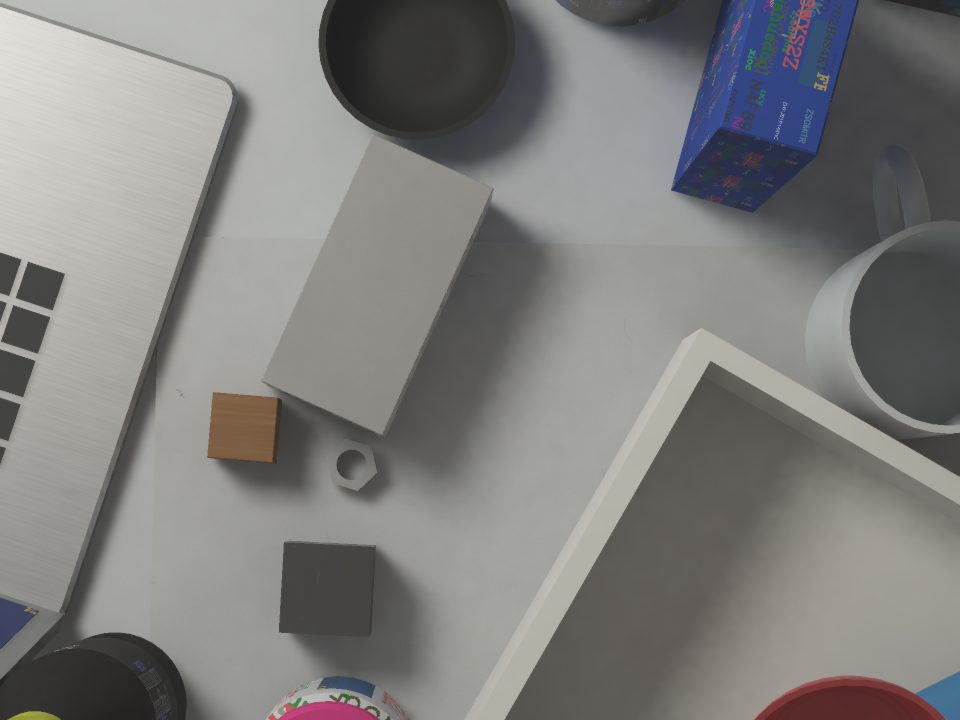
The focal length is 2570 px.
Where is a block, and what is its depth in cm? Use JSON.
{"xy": [378, 286], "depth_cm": 103.2}
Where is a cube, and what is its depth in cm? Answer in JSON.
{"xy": [327, 588], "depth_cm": 103.7}
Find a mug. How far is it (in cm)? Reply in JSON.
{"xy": [894, 315], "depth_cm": 108.0}
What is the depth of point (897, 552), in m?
1.075
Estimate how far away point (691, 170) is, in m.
1.015
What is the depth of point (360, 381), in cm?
102.9
